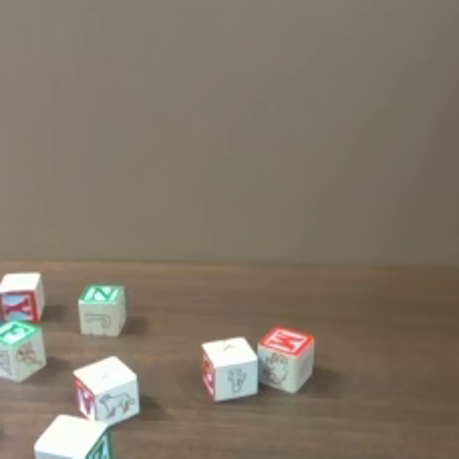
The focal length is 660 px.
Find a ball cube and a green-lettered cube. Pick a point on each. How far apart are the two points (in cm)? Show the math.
Ball cube: at (284, 351), depth ~ 43.3 cm
Green-lettered cube: at (13, 343), depth ~ 44.2 cm
Gap in the image plane ~ 18.3 cm
Depth gap = 44.2 - 43.3 = 0.9 cm
Total distance = sqrt(gap in the image plane**2 + depth gap**2) = sqrt(18.3**2 + 0.9**2) = 18.3 cm
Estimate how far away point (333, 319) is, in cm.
53.5
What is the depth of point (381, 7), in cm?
53.1
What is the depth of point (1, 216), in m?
0.63
